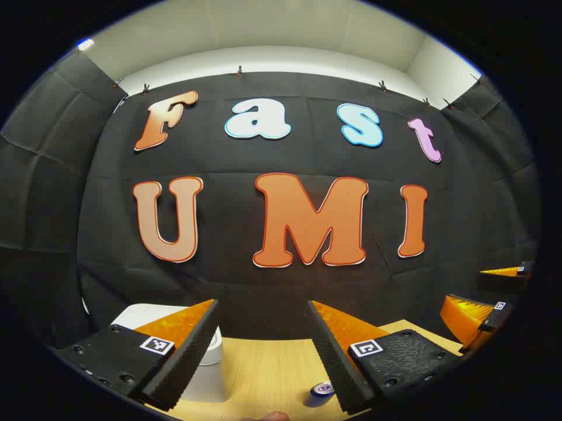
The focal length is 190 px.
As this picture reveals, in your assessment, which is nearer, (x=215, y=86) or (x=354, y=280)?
(x=354, y=280)

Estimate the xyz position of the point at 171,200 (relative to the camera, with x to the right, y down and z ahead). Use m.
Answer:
(-0.387, -0.042, 0.581)

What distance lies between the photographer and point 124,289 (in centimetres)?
50.4

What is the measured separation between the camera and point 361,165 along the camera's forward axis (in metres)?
0.630

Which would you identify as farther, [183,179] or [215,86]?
[215,86]

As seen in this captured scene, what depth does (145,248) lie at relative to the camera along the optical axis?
1.785ft

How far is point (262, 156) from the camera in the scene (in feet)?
1.990

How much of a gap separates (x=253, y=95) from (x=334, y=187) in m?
0.570

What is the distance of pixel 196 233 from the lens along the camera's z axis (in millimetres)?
558

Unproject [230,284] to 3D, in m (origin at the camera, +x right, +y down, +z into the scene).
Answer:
(-0.161, 0.278, 0.555)

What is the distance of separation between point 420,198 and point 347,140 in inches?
14.45

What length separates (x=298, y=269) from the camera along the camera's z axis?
22.97 inches

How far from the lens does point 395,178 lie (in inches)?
23.13

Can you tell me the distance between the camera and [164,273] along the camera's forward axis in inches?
21.23

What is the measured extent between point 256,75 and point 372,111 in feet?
1.921

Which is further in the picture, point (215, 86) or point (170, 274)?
point (215, 86)

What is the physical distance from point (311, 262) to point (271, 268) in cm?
13.0

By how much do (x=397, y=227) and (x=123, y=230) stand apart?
3.351ft

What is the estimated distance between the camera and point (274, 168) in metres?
0.604

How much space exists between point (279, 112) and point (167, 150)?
1.566ft

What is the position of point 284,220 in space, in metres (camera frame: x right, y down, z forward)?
(0.010, 0.034, 0.578)
